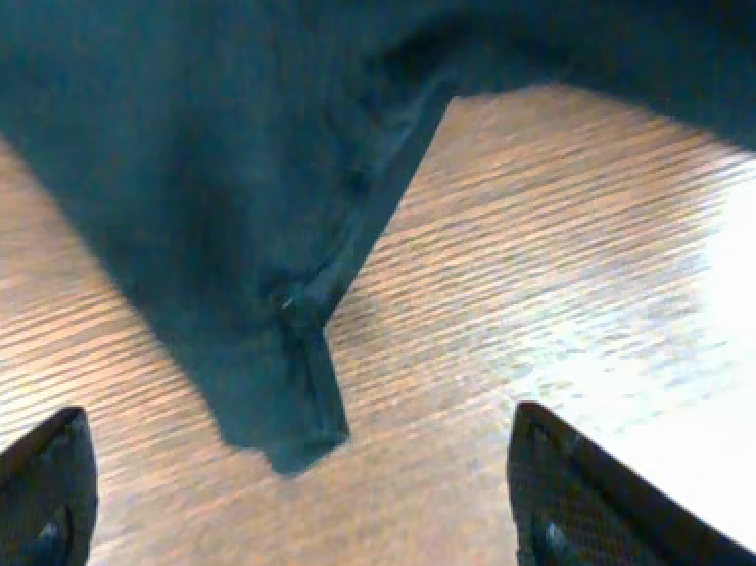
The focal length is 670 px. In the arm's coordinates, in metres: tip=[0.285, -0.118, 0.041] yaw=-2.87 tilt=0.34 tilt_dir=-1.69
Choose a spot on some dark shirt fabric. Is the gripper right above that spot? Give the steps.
Dark shirt fabric: at (211, 9)
Going straight down, the gripper lands at: (269, 324)
Error right in the image ≈ -0.012 m
Error up in the image ≈ 0.068 m
Image right, in the arm's axes = (cos(yaw), sin(yaw)) = (cos(-2.87), sin(-2.87)) = (-0.963, -0.268)
Image up, in the arm's axes = (-sin(yaw), cos(yaw)) = (0.268, -0.963)
Move = error right × image right + error up × image up = -0.012 × (-0.963, -0.268) + 0.068 × (0.268, -0.963) = (0.030, -0.062) m
New position = tip + move = (0.285, -0.118) + (0.030, -0.062) = (0.315, -0.180) m
Distance to move = √(0.030² + (-0.062)²) = 0.069 m
Lined up (within 0.02 m)? 0.069 ≥ 0.02, so no
